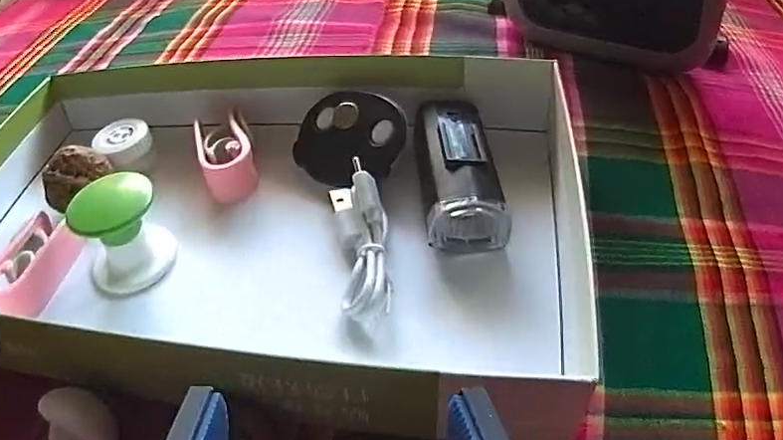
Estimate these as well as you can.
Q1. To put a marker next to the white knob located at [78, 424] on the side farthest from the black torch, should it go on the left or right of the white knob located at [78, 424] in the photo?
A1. left

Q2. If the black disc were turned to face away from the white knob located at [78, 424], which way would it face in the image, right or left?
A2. right

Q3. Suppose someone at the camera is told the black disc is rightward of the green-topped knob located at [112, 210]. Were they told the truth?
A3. yes

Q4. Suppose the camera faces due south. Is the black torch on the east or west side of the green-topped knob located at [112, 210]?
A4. west

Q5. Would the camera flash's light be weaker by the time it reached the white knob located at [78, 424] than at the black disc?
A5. no

